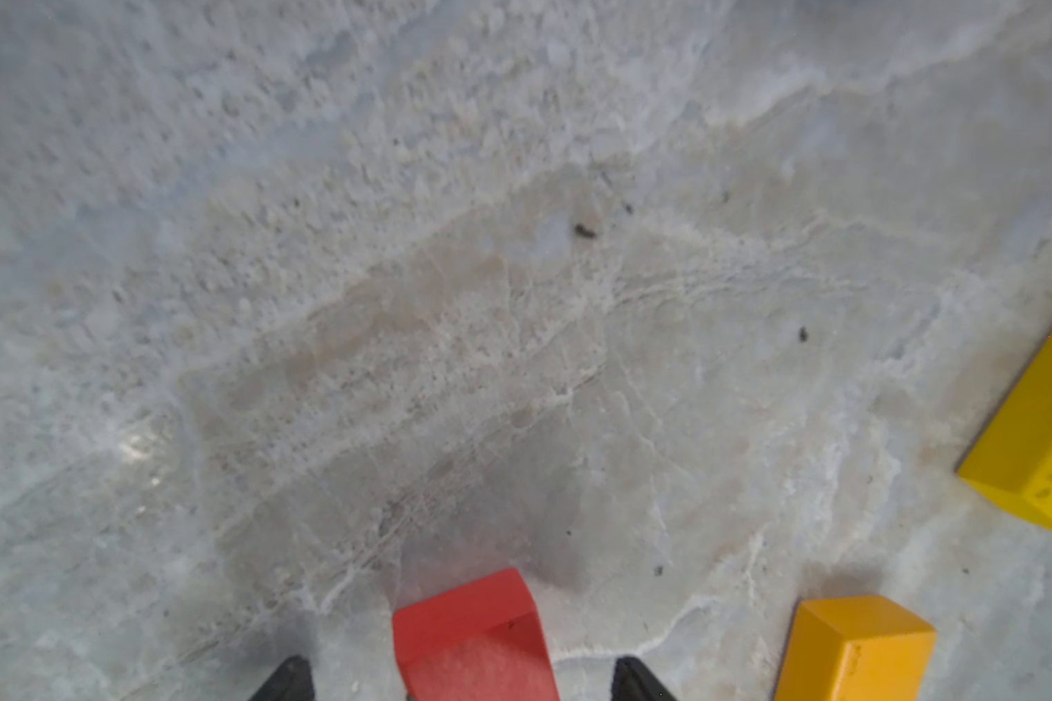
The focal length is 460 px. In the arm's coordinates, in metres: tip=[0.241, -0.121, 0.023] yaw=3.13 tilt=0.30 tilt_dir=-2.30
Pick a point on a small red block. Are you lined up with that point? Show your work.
Small red block: at (478, 700)
Spot straight below the gripper: (465, 674)
Gap right in the image ≈ 0.003 m
Gap up in the image ≈ -0.004 m
Image right, in the arm's axes = (cos(yaw), sin(yaw)) = (cos(3.13), sin(3.13)) = (-1.000, 0.012)
Image up, in the arm's axes = (-sin(yaw), cos(yaw)) = (-0.012, -1.000)
Move = gap right × image right + gap up × image up = 0.003 × (-1.000, 0.012) + (-0.004) × (-0.012, -1.000) = (-0.003, 0.004) m
New position = tip + move = (0.241, -0.121) + (-0.003, 0.004) = (0.238, -0.117) m
Distance to move = √((-0.003)² + 0.004²) = 0.005 m
Lined up (within 0.02 m)? 0.005 < 0.02, so yes
